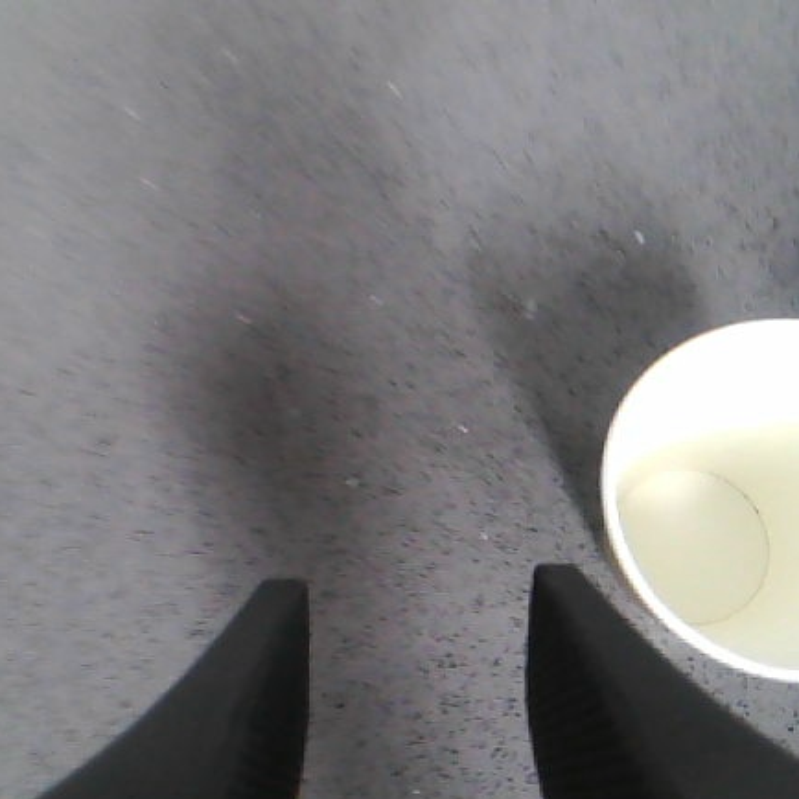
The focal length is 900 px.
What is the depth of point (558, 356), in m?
0.362
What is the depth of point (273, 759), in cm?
9.3
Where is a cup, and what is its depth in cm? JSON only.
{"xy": [792, 505], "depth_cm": 28.8}
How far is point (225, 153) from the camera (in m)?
0.404
